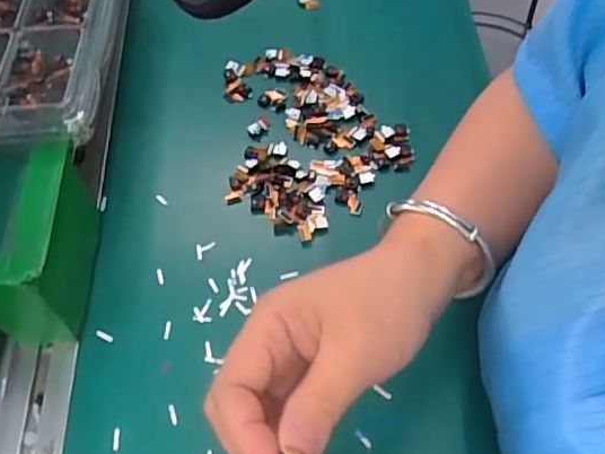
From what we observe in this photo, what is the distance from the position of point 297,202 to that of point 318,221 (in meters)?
0.021

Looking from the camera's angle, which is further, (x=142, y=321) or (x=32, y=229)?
(x=142, y=321)

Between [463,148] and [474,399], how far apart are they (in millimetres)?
143

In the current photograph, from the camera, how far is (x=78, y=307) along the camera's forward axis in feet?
1.267

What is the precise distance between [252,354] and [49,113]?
194 mm

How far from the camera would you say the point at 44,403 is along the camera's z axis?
0.392 m

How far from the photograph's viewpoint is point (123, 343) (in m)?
0.403

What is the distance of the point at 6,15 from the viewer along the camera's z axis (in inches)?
16.43

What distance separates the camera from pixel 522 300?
0.280 metres

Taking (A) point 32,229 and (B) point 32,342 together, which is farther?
(B) point 32,342

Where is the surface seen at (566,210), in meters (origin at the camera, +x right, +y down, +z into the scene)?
(0.106, -0.007, 0.259)

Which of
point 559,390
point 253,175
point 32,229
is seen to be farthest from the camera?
point 253,175

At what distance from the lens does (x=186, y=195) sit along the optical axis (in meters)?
0.464

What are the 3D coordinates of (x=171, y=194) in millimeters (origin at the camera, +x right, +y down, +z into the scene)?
(-94, -23, 465)

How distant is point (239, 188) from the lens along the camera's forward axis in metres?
0.460

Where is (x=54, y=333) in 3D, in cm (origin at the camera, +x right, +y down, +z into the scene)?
(-15.0, 6.5, 40.0)

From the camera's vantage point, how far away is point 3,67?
15.01 inches

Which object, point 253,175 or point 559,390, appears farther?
point 253,175

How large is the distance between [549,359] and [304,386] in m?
0.099

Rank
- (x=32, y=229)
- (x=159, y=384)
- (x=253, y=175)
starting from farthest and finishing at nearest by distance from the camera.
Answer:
(x=253, y=175) > (x=159, y=384) > (x=32, y=229)

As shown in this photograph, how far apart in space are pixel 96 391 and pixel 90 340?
1.30 inches

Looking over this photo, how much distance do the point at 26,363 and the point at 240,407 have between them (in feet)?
0.670

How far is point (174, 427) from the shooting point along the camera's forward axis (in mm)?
375
